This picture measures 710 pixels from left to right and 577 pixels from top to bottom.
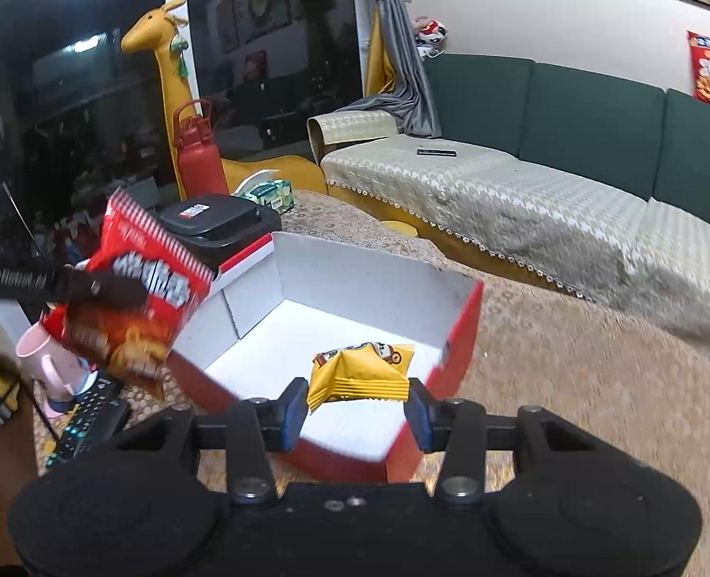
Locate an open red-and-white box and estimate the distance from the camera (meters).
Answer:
[459, 331], 0.279 meters

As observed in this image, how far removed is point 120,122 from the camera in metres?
1.694

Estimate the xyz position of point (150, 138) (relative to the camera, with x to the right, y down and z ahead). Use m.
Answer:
(-1.270, -0.951, 1.801)

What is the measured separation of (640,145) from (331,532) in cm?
155.3

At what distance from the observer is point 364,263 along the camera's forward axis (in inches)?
15.66

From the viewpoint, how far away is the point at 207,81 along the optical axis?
67.67 inches

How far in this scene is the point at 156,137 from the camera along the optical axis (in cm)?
181.0

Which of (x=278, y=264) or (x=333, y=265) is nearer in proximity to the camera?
(x=333, y=265)

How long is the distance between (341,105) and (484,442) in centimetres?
217.4

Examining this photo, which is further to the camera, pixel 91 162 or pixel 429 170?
pixel 91 162

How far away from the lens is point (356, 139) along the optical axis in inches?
62.24

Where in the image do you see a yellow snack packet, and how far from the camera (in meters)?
[359, 371], 0.142 meters

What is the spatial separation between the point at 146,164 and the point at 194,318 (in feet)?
6.779

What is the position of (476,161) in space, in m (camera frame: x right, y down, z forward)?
(0.470, -0.494, 1.255)

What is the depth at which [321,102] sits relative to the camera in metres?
1.935

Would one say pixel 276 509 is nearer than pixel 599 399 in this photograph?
Yes

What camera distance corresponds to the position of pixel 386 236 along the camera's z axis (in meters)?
0.653

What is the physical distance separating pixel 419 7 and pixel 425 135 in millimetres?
843

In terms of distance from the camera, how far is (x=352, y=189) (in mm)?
1432
